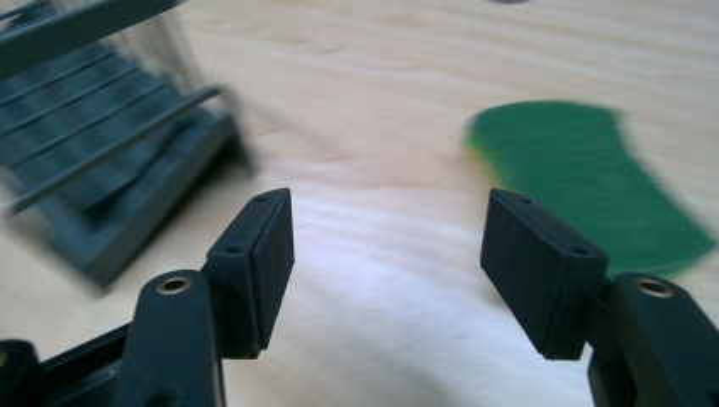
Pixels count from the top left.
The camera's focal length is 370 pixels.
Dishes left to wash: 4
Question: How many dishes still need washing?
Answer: There are 4 dishes left to wash.

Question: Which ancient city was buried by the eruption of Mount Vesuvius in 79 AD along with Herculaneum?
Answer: Pompeii

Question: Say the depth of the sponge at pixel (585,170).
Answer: About 16 cm

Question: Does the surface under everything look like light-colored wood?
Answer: Yes, it looks like pale wood with a visible grain.

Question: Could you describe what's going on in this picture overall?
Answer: Two dark gripper fingers reach in from the bottom of the view over a pale wooden surface. A curved green sponge lies on the right, and a dark gray rack with thin bars sits at the upper left. Parts of the scene beyond the gripper look blurry.

